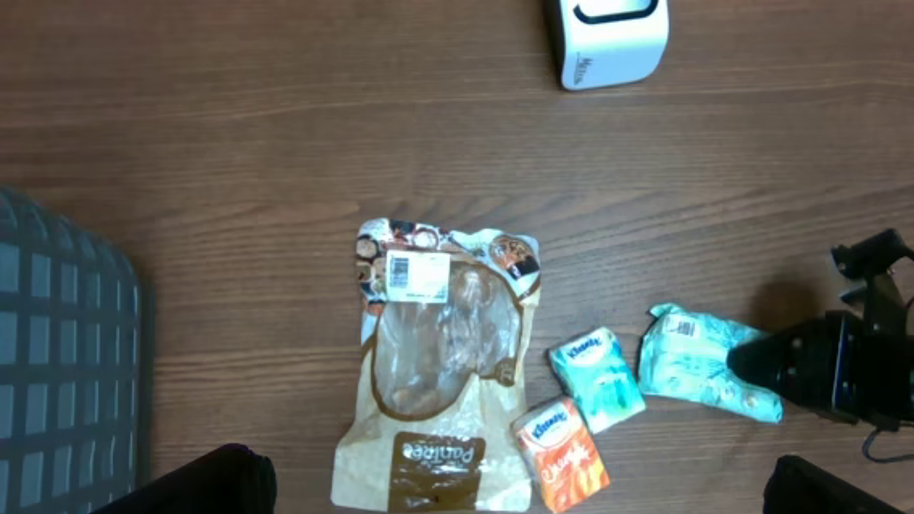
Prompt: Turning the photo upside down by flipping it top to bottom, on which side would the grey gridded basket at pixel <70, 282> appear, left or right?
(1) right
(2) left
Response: (2) left

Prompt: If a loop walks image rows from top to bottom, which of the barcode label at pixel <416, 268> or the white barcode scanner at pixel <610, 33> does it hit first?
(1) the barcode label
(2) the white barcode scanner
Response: (2) the white barcode scanner

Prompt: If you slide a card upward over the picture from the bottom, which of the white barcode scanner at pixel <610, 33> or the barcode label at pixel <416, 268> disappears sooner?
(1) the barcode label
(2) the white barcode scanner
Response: (1) the barcode label

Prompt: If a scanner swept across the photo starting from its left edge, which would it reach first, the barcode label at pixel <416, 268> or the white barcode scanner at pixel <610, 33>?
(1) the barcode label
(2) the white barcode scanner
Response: (1) the barcode label

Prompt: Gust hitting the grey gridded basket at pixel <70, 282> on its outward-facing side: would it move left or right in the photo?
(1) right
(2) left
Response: (1) right

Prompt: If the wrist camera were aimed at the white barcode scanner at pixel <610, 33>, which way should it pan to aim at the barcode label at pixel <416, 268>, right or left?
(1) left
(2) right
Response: (1) left

